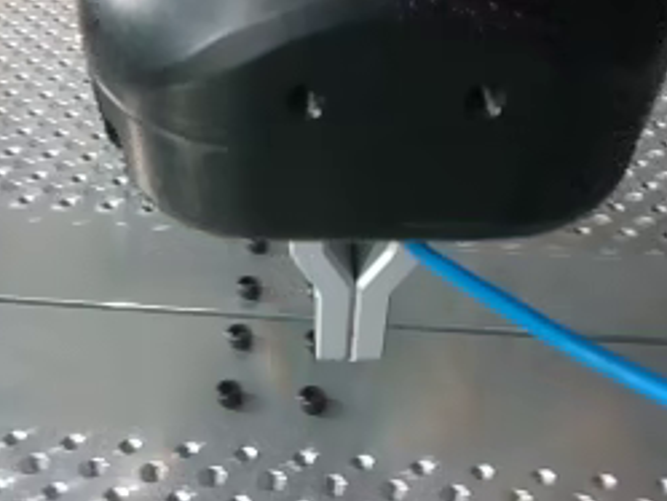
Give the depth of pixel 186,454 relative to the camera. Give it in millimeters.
About 272 mm.
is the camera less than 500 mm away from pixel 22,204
Yes.
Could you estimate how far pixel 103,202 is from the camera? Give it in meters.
About 0.384 m.
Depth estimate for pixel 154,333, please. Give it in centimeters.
About 31.7 cm.
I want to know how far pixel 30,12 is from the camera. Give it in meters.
About 0.548 m.
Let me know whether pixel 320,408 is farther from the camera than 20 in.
No.
